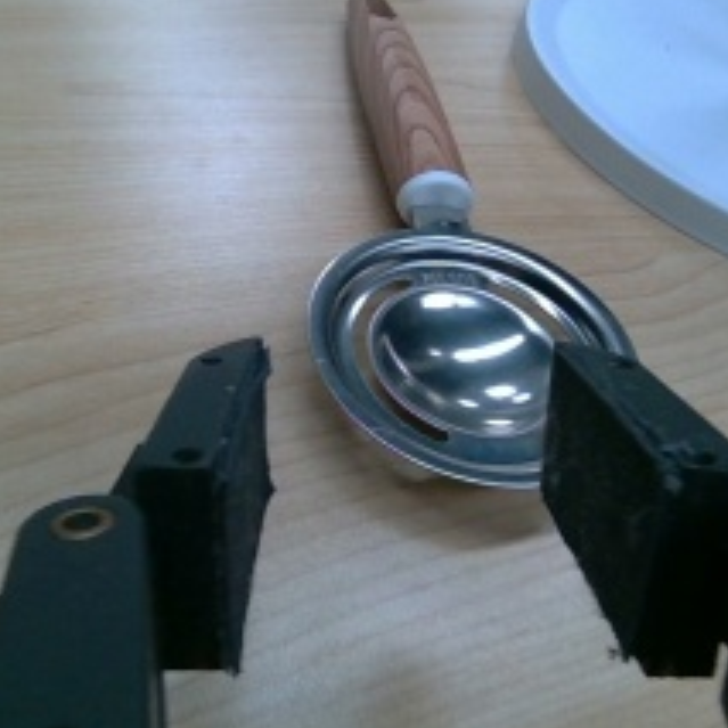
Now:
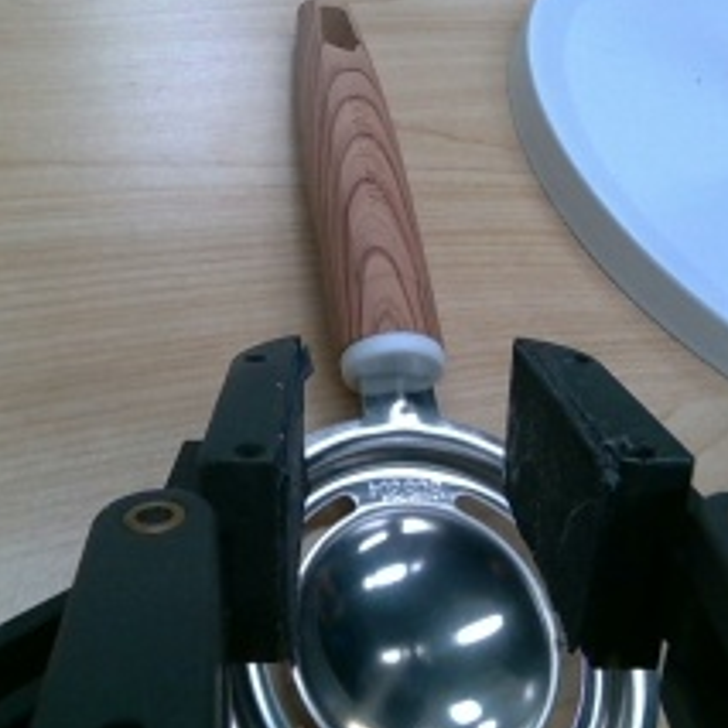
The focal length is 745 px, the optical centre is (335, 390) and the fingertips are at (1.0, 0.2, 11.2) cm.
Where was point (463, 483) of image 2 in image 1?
[497, 275]
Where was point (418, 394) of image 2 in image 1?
[457, 223]
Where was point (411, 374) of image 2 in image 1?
[452, 207]
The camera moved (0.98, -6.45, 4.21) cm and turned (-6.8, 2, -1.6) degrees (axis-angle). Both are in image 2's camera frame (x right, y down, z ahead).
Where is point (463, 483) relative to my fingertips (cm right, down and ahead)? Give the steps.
In image 1: (497, 275)
Lens distortion: small
Corrected for the turn = (497, 275) rotated by (6.8, -2, 1.6) degrees = (478, 188)
Parallax in y = 188 - 483 = -295 px
Pixels from centre = 188 - 390 = -202 px
Depth = (focal length × move down - pixels from centre × move ahead) / parallax = (745 × (-6.45) - (-202) × 4.21) / (-295) = (-4805.25 - (-850.42)) / (-295) = -3954.83 / (-295) = 13.4 cm
Right of the camera = (x - centre x) × depth / focal length = (463 - 335) × 13.4 / 745 = 2.3 cm
Down from the camera = (y - centre y) × depth / focal length = (483 - 390) × 13.4 / 745 = 1.7 cm
From the fingertips = (right, down, depth) - fingertips = (2.3, 1.7, 13.4) - (1.0, 0.2, 11.2) = (1.3, 1.5, 2.2) cm
Is that point where the fingertips would close? no
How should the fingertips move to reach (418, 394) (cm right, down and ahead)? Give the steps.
In image 1: (457, 223)
Lens distortion: small
Corrected for the turn = (457, 223) rotated by (6.8, -2, 1.6) degrees = (440, 132)
Parallax in y = 132 - 394 = -262 px
Pixels from centre = 132 - 390 = -258 px
Depth = (focal length × move down - pixels from centre × move ahead) / parallax = (745 × (-6.45) - (-258) × 4.21) / (-262) = (-4805.25 - (-1086.18)) / (-262) = -3719.07 / (-262) = 14.2 cm
Right of the camera = (x - centre x) × depth / focal length = (418 - 335) × 14.2 / 745 = 1.6 cm
Down from the camera = (y - centre y) × depth / focal length = (394 - 390) × 14.2 / 745 = 0.1 cm
From the fingertips = (right, down, depth) - fingertips = (1.6, 0.1, 14.2) - (1.0, 0.2, 11.2) = (0.6, -0.1, 3.0) cm
Is that point where the fingertips would close? no
